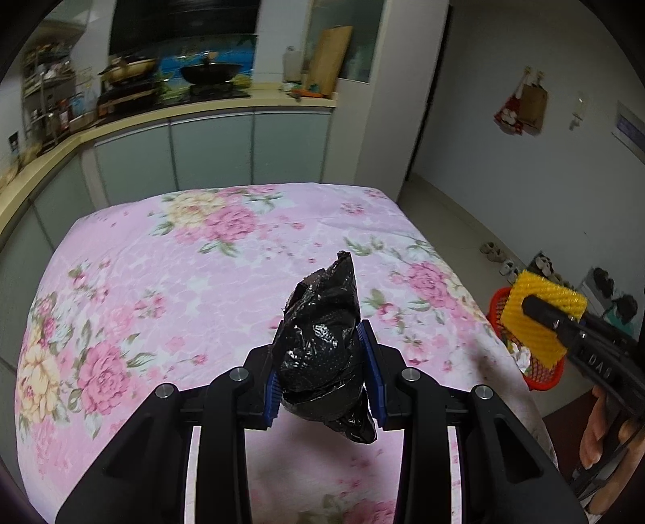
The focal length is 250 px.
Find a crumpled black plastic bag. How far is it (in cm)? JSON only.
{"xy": [322, 342], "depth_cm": 7.8}
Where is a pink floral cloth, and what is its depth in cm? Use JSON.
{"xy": [161, 282], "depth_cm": 25.4}
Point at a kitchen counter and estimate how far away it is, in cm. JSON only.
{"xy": [173, 113], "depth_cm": 71.6}
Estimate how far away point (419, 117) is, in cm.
92.2
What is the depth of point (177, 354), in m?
0.201
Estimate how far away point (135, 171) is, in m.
0.784
